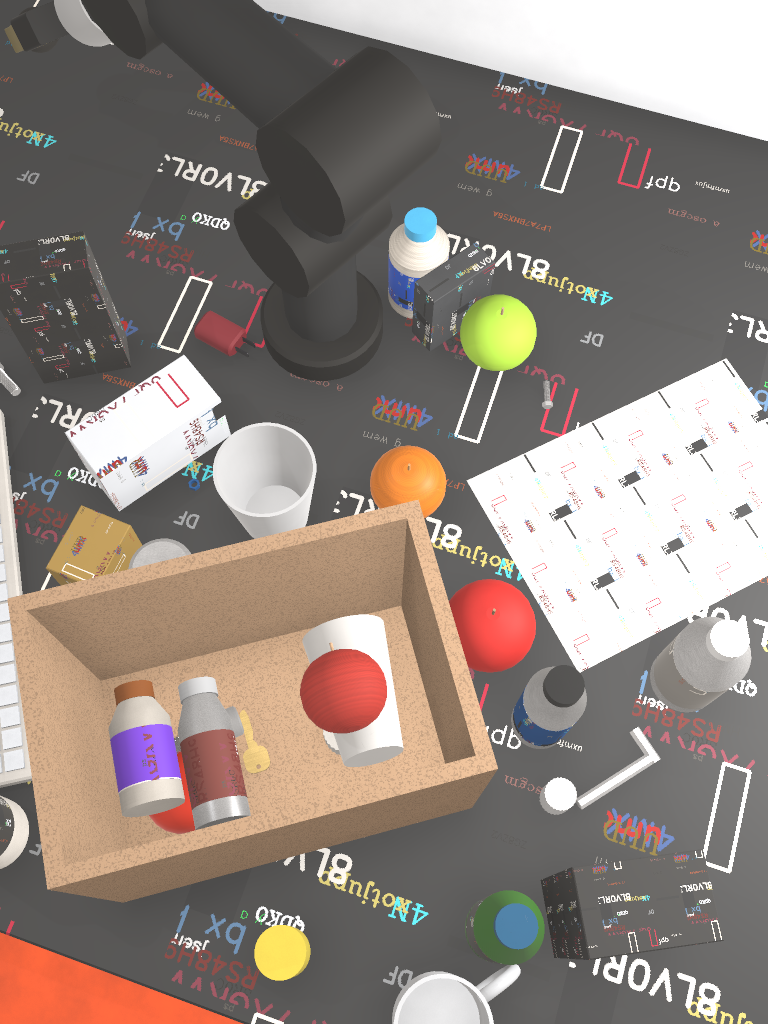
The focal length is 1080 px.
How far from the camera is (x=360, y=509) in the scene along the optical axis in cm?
102.5

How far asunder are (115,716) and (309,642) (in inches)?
6.62

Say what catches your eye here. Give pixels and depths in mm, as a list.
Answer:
- bottle (414, 256): 1017 mm
- box (631, 906): 745 mm

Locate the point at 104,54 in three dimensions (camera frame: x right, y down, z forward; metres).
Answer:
(-0.318, -0.520, 1.232)

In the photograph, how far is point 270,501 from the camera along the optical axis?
102.4 cm

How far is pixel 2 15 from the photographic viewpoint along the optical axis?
1253mm

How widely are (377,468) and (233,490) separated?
0.132 m

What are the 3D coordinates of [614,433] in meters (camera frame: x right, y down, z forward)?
(0.225, -0.077, 1.056)

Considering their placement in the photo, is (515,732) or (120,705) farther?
(515,732)

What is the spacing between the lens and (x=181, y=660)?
0.967 m

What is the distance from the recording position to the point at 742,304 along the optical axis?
1.112 m

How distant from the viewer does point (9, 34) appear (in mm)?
1075

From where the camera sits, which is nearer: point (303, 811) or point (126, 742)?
point (303, 811)

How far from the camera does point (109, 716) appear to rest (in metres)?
0.948

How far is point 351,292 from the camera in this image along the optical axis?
1.006 m

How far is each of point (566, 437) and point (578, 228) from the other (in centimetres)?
24.7

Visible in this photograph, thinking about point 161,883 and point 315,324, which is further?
point 315,324

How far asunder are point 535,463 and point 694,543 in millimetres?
166
